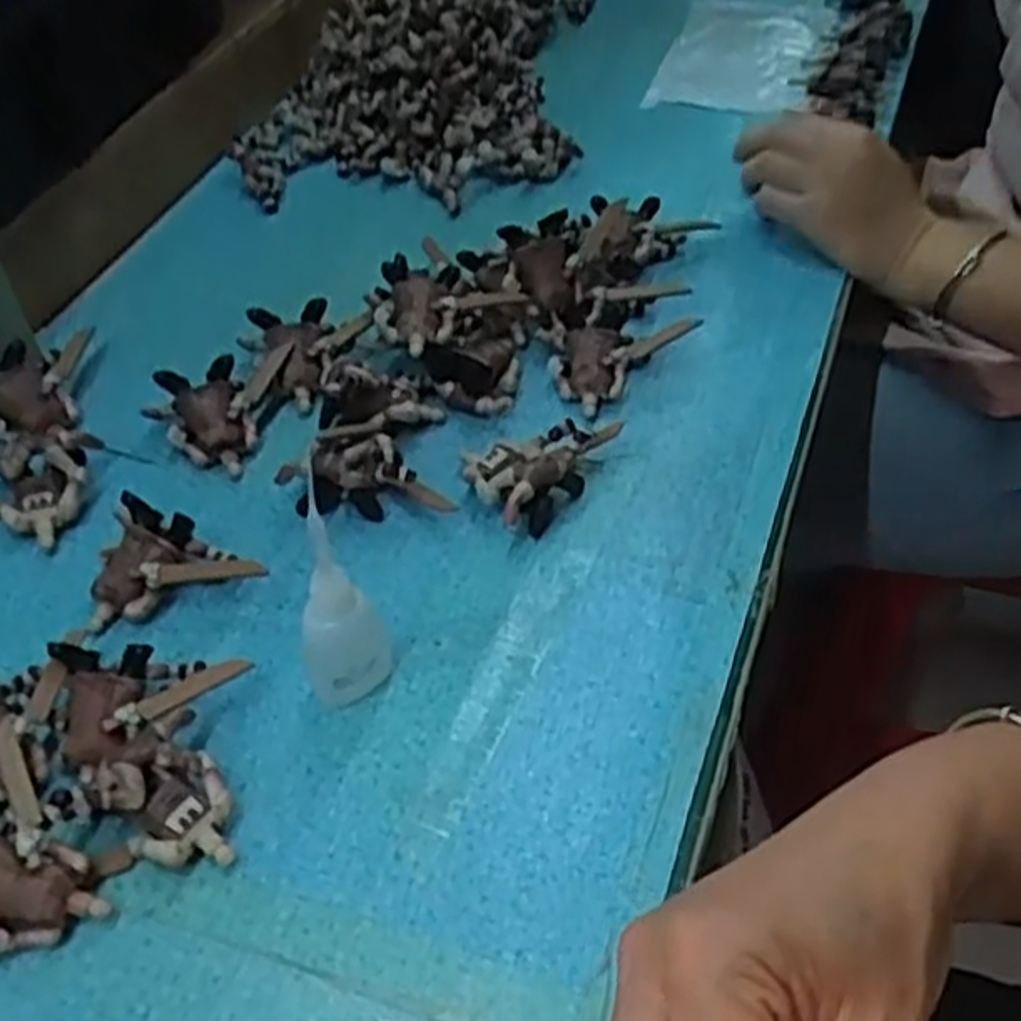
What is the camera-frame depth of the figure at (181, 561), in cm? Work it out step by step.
Edge pixels: (97, 572), (266, 572)
Actual size parallel to the image plane ≈ 7.3 cm
Size in the image = 266 - 97 = 169 px
Focal length ≈ 1080 px
Distance = focal length * actual size / size in the image = 1080 * 7.3 / 169 = 46.7 cm
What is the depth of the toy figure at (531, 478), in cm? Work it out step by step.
Edge pixels: (512, 526), (619, 420)
Actual size parallel to the image plane ≈ 7.0 cm
Size in the image = sqrt((619 - 512)^2 + (526 - 420)^2) = 151 px
Distance = focal length * actual size / size in the image = 1080 * 7.0 / 151 = 50.1 cm
